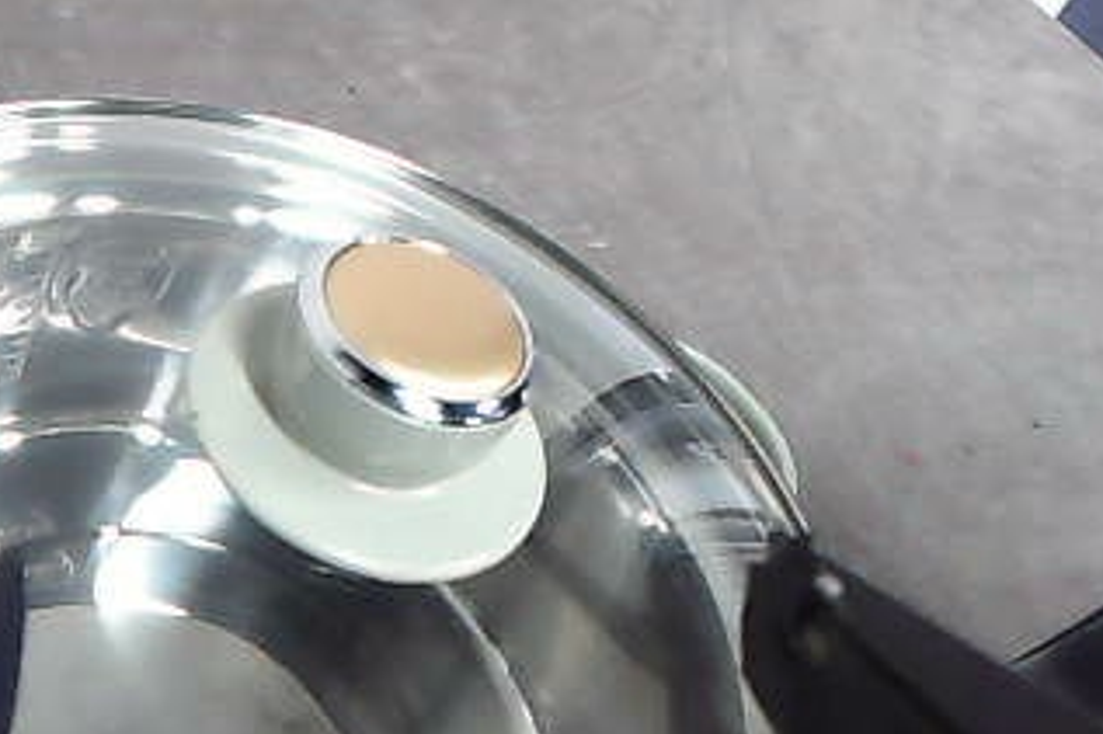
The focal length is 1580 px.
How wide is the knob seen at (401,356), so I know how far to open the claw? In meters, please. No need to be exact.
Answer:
0.06m
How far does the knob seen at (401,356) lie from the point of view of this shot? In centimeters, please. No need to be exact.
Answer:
26cm
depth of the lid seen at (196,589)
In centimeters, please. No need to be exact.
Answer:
41cm
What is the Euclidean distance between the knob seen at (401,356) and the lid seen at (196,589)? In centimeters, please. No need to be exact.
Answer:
17cm
